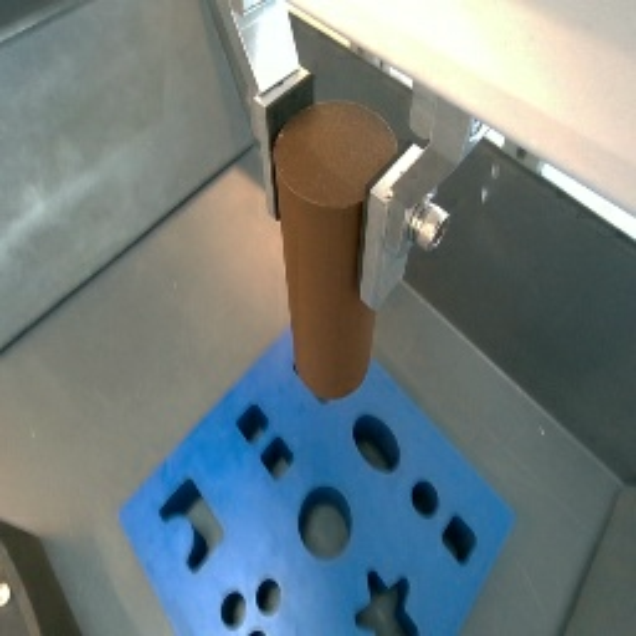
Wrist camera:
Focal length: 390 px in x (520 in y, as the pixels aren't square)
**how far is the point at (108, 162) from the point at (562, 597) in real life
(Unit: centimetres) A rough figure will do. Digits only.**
56

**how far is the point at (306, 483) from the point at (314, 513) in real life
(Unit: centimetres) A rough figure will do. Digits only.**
4

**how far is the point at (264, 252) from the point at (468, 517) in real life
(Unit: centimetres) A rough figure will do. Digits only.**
31

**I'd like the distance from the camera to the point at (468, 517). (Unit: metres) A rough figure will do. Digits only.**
0.30

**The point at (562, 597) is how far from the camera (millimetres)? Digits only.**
323

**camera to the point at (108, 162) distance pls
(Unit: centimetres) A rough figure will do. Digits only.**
45

